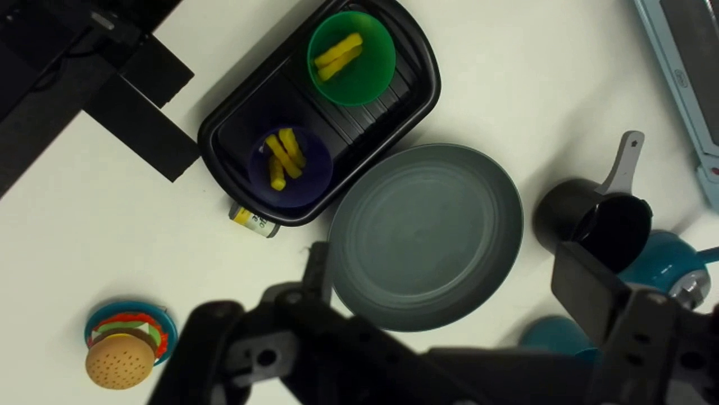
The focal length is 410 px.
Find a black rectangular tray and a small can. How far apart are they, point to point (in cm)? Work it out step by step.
Black rectangular tray: pixel (360, 130), depth ~ 46.1 cm
Small can: pixel (243, 217), depth ~ 44.3 cm
Gap across the image ~ 15.9 cm
Depth gap = 46.1 - 44.3 = 1.8 cm
Total distance = sqrt(gap across the image**2 + depth gap**2) = sqrt(15.9**2 + 1.8**2) = 16.0 cm
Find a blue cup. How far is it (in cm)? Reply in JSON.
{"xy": [555, 335], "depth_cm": 60.1}
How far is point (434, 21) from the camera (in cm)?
43.7
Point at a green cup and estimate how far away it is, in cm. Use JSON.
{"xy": [355, 86], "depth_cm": 39.8}
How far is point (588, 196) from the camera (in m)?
0.49
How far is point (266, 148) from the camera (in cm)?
43.6
